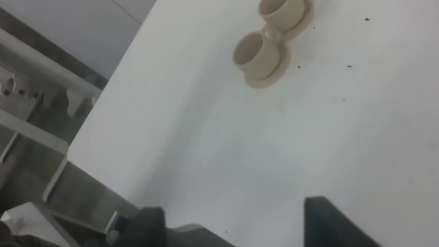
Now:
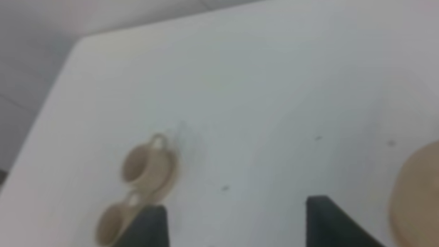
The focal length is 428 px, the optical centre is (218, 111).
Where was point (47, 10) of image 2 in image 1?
out of view
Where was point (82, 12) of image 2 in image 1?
out of view
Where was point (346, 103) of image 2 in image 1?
out of view
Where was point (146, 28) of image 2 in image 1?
out of view
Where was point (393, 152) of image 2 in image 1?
out of view
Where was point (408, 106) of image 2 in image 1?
out of view
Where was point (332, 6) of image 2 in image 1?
out of view
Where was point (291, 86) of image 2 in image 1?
out of view
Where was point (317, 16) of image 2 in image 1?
out of view
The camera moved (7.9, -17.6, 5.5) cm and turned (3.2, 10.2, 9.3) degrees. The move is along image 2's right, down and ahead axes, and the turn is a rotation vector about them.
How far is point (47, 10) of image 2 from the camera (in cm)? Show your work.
In image 1: out of view, so can't triangulate
Depth by eye: about 78.4 cm
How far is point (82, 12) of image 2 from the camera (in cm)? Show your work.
In image 1: out of view, so can't triangulate
Depth by eye: about 75.9 cm
